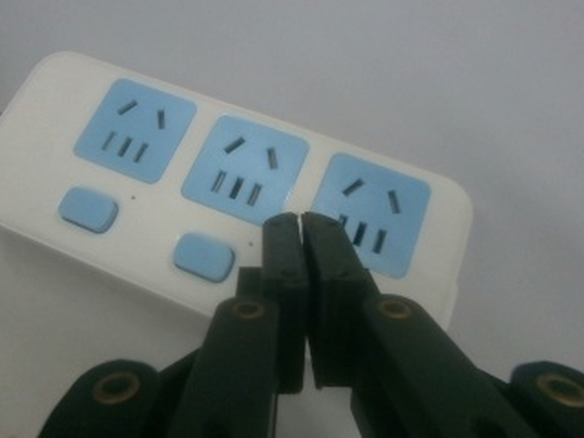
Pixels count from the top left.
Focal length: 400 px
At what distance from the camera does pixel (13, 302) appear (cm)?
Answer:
14.4 centimeters
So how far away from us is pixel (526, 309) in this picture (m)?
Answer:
0.150 meters
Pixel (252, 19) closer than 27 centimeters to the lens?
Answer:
yes
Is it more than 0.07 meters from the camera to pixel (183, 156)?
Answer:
yes
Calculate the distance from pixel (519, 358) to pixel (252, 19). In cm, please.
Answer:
18.2 centimeters
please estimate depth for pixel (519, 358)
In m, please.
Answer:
0.145 meters
